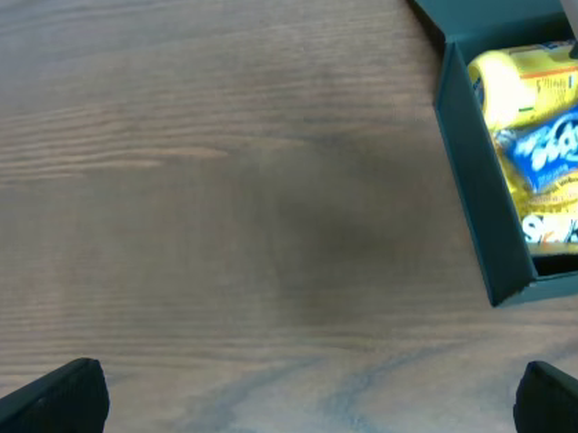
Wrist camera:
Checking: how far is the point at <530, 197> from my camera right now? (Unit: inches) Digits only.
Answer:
12.1
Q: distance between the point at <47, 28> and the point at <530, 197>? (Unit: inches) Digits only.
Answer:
20.1
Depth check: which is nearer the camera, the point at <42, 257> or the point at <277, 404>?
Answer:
point at <277, 404>
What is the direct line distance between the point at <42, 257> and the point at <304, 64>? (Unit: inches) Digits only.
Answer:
11.6
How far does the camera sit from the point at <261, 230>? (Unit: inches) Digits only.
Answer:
14.7
